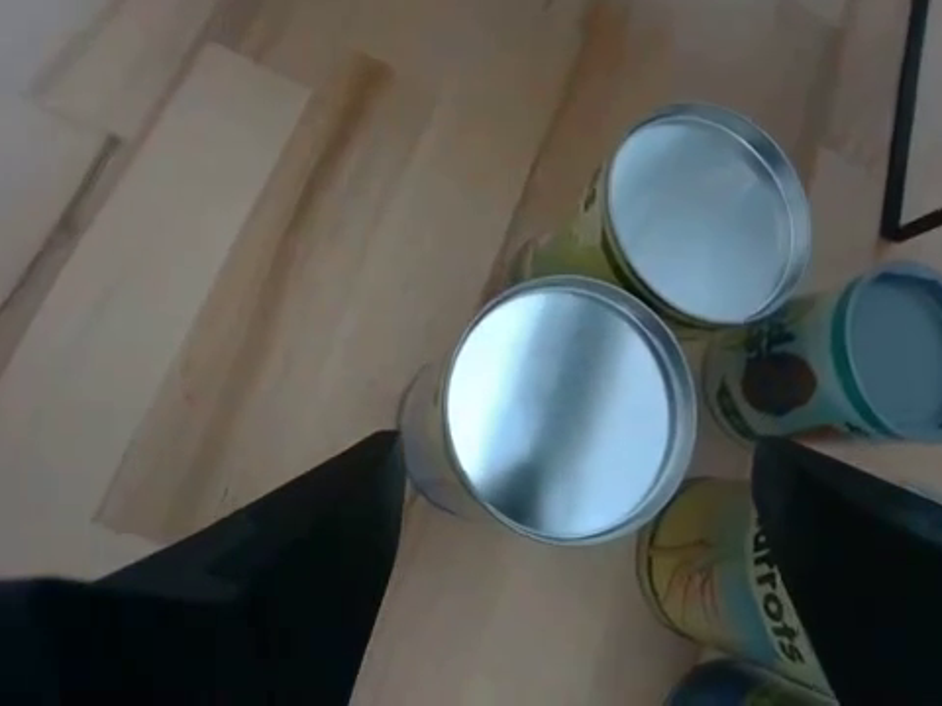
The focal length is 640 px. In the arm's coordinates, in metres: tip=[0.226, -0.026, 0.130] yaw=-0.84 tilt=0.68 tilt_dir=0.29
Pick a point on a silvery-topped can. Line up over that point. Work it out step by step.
Silvery-topped can: pixel (570, 408)
Going straight down, the gripper lands at: (516, 485)
Error right in the image ≈ 0.014 m
Error up in the image ≈ 0.018 m
Image right, in the arm's axes = (cos(yaw), sin(yaw)) = (cos(-0.84), sin(-0.84)) = (0.667, -0.745)
Image up, in the arm's axes = (-sin(yaw), cos(yaw)) = (0.745, 0.667)
Move = error right · image right + error up · image up = 0.014 · (0.667, -0.745) + 0.018 · (0.745, 0.667) = (0.023, 0.002) m
New position = tip + move = (0.226, -0.026) + (0.023, 0.002) = (0.249, -0.024) m
Length of the move = √(0.023² + 0.002²) = 0.023 m
Lined up already (within 0.02 m)? 0.023 ≥ 0.02, so no
